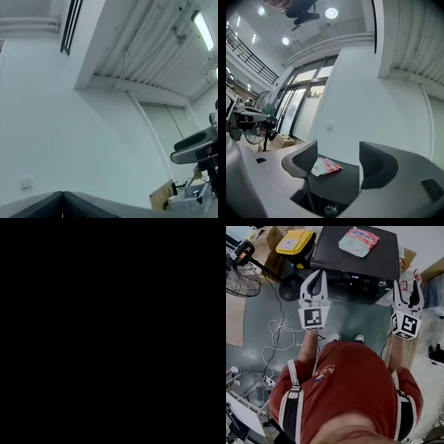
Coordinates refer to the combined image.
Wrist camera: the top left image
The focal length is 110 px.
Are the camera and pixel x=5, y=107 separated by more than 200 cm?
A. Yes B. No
B.
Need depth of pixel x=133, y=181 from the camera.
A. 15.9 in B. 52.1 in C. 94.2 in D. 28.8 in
B.
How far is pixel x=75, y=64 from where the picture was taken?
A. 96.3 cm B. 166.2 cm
B.
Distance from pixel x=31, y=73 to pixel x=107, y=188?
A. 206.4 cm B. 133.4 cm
A.
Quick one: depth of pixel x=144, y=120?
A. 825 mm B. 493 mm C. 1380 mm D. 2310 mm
D.
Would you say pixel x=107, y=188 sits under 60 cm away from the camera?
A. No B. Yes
A.
